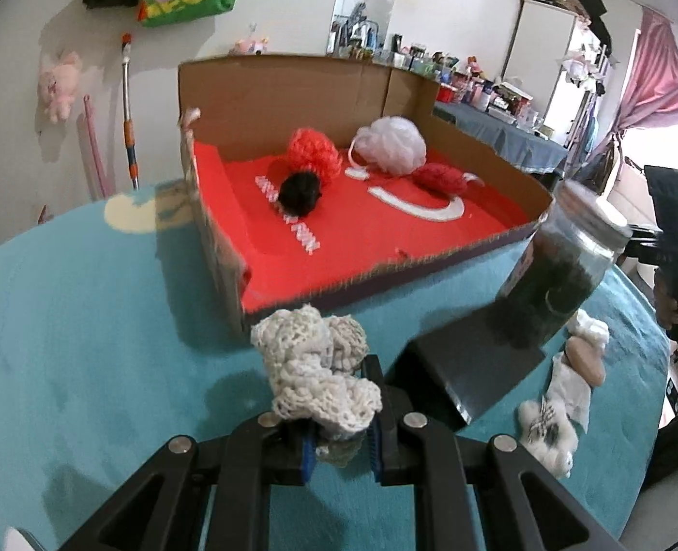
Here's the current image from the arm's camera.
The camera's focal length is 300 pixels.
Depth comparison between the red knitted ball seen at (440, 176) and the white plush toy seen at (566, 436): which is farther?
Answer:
The red knitted ball is deeper.
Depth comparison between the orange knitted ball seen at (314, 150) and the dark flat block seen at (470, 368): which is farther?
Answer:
The orange knitted ball is deeper.
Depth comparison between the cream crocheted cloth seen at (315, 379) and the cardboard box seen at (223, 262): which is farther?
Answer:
The cardboard box is deeper.
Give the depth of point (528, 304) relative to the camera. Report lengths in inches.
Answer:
The camera is 6.4 in from point (528, 304).
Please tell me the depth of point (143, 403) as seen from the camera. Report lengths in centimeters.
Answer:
12.7 cm, roughly.
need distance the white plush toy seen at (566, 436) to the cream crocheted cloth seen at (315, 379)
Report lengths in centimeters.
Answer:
Just about 18.7 cm.
